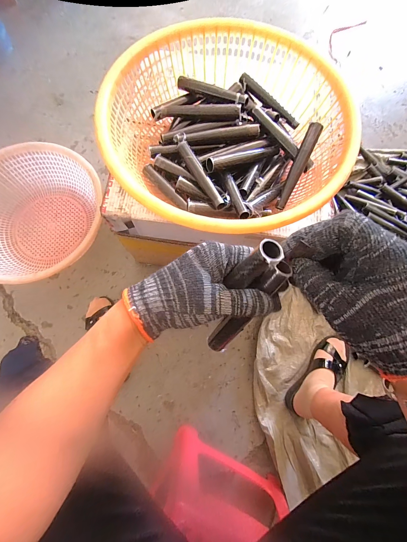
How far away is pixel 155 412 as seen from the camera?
642 mm

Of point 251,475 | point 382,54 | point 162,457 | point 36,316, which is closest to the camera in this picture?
point 251,475

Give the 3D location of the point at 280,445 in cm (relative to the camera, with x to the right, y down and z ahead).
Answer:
(19.2, 43.6, 60.1)

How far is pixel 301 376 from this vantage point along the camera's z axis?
66.9 cm

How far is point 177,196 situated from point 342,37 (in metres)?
1.17

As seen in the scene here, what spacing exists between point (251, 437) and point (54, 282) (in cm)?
70.0

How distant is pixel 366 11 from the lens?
3.327ft

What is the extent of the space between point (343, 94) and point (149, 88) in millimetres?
339

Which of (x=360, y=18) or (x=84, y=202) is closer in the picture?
(x=84, y=202)

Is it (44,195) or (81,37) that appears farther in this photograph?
(81,37)

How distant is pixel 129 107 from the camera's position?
16.94 inches

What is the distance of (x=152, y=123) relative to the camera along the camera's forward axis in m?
0.49

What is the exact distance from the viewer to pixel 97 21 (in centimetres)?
99.7

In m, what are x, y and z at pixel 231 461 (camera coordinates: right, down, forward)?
(0.067, 0.446, 0.566)

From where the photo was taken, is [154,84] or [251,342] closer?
[154,84]

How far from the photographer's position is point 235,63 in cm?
47.5

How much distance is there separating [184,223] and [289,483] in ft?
2.13

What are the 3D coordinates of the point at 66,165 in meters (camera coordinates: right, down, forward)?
(-0.413, -0.318, 0.726)

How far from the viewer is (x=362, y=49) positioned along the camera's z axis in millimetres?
969

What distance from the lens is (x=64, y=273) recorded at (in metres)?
0.73

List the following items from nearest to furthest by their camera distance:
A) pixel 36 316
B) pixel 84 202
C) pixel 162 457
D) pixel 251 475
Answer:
pixel 251 475 < pixel 162 457 < pixel 36 316 < pixel 84 202

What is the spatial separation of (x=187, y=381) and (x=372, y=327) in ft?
1.97

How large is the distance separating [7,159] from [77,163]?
209mm
